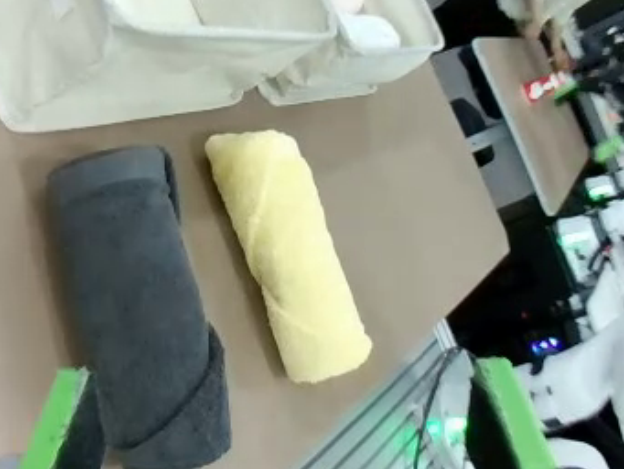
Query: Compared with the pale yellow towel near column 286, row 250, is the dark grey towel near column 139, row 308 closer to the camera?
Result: Yes
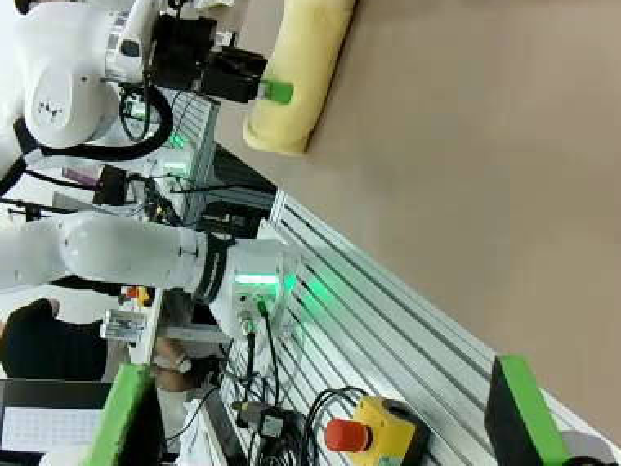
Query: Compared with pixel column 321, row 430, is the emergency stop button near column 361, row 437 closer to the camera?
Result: Yes
